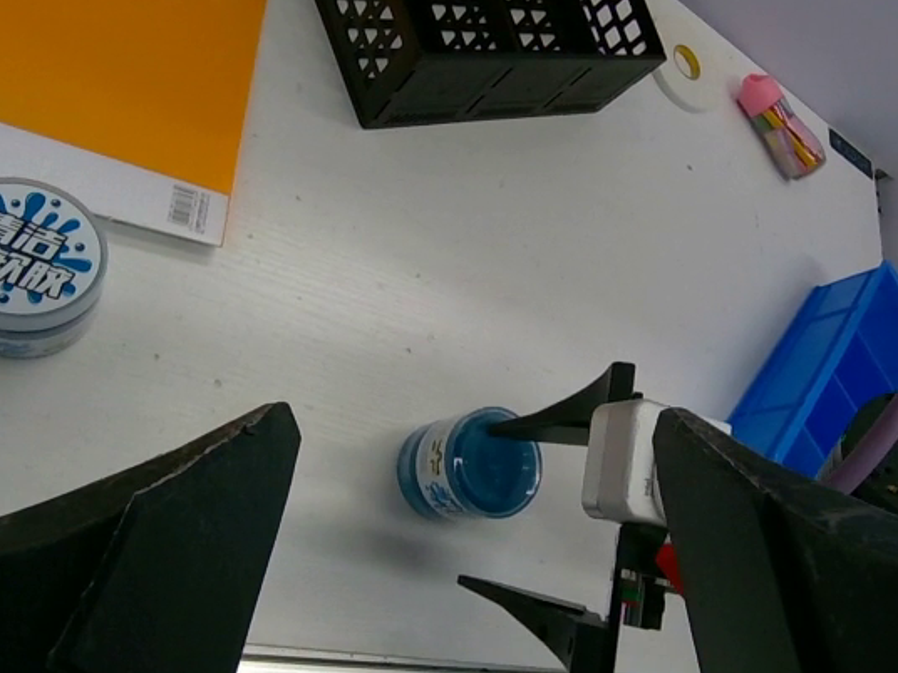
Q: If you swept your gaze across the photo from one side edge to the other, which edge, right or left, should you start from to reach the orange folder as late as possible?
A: right
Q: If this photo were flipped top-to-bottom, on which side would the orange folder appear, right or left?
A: left
